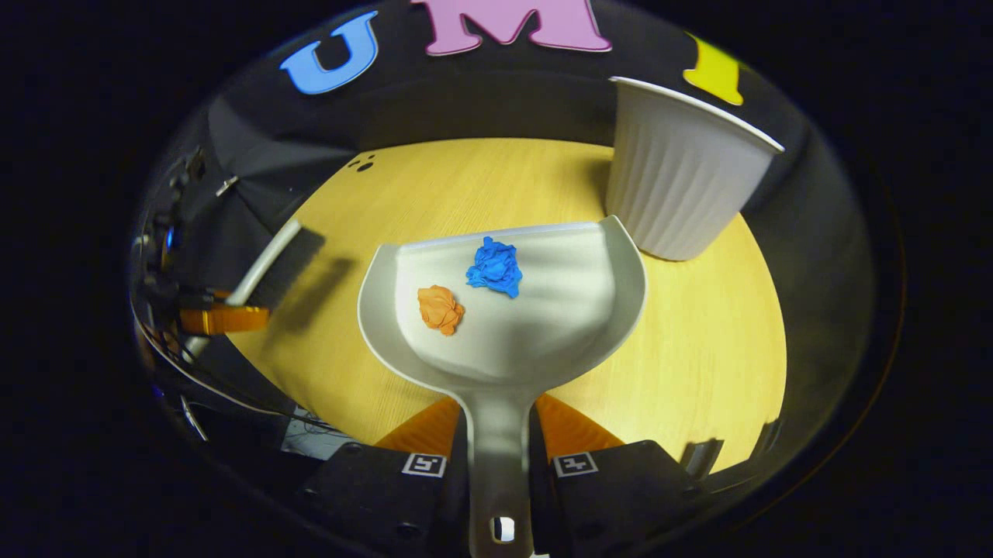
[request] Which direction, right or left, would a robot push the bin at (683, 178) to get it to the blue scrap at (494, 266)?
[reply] Left.
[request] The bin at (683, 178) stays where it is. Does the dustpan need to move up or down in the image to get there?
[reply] Up.
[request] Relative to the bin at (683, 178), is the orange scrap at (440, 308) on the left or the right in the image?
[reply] Left.
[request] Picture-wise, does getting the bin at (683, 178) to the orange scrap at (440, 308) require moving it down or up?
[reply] Down.
